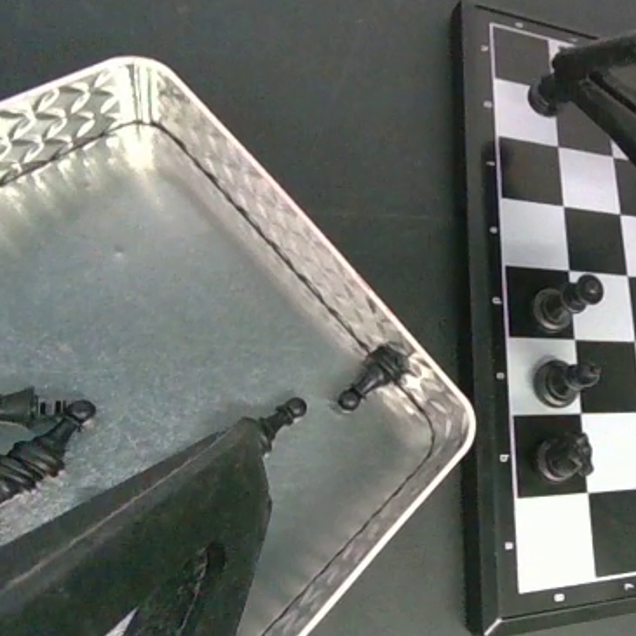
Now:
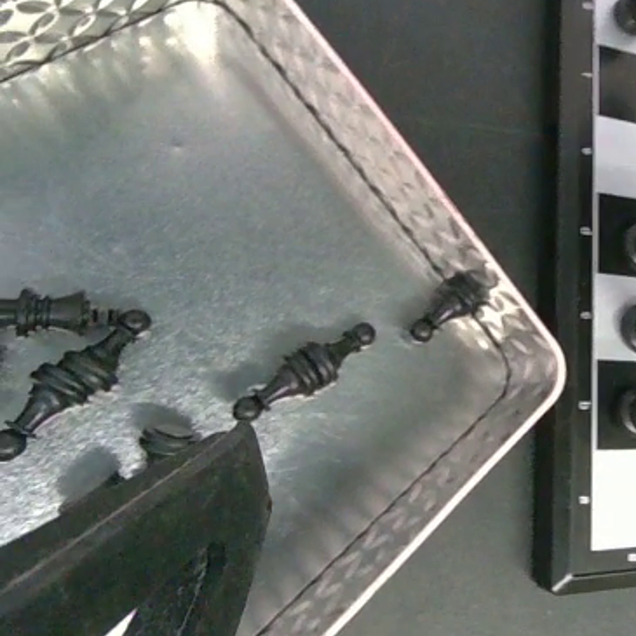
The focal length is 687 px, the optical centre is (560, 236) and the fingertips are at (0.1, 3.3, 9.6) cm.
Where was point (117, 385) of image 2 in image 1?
[64, 471]
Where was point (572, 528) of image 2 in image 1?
[499, 573]
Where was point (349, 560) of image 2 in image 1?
[286, 619]
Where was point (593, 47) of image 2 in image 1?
[495, 139]
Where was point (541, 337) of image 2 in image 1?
[453, 395]
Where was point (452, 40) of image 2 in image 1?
[367, 142]
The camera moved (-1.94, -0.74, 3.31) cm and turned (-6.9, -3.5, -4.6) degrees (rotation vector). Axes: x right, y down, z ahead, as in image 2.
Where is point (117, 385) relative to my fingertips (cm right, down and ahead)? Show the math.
Same point in image 1: (64, 471)
Lens distortion: small
With the camera's turn undone = (64, 471) rotated by (6.9, 3.5, 4.6) degrees = (126, 339)
Disparity in y = 339 - 385 = -46 px
Pixels from centre = 339 - 236 = 103 px
Depth = (focal length · move down - pixels from centre · move ahead) / disparity = (687 · (-0.74) - 103 · 3.31) / (-46) = (-508.38 - 340.93) / (-46) = -849.31 / (-46) = 18.5 cm
Right of the camera ≈ -12.1 cm
Down from the camera ≈ 4.1 cm
From the fingertips = (right, down, depth) - fingertips = (-12.1, 4.1, 18.5) - (0.1, 3.3, 9.6) = (-12.2, 0.8, 8.9) cm
Between the fingers? no
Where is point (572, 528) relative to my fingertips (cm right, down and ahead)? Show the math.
Same point in image 1: (499, 573)
Lens distortion: small
With the camera's turn undone = (499, 573) rotated by (6.9, 3.5, 4.6) degrees = (521, 471)
Disparity in y = 471 - 528 = -57 px
Pixels from centre = 471 - 236 = 235 px
Depth = (focal length · move down - pixels from centre · move ahead) / disparity = (687 · (-0.74) - 235 · 3.31) / (-57) = (-508.38 - 777.85) / (-57) = -1286.23 / (-57) = 22.6 cm
Right of the camera = (x - centre x) · depth / focal length = (572 - 560) · 22.6 / 687 = 0.4 cm
Down from the camera = (y - centre y) · depth / focal length = (528 - 236) · 22.6 / 687 = 9.6 cm
From the fingertips = (right, down, depth) - fingertips = (0.4, 9.6, 22.6) - (0.1, 3.3, 9.6) = (0.3, 6.3, 13.0) cm
Between the fingers? no
